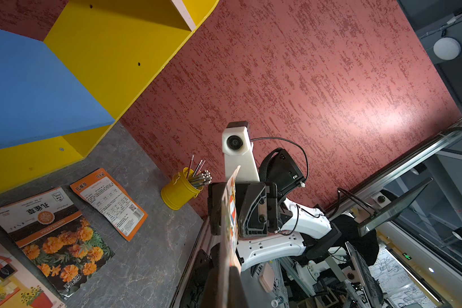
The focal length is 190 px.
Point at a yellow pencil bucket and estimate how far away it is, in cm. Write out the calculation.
Location: (179, 191)
Opposite edges: (172, 179), (187, 201)
Apparent size = √((187 − 172)² + (201 − 179)²) = 27 px
Physical size ≈ 8.7 cm
Depth = focal length × physical size / apparent size = 190 × 8.7 / 27 = 61.2 cm
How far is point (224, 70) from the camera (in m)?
0.697
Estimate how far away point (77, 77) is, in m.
0.420
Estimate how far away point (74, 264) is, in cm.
33.7
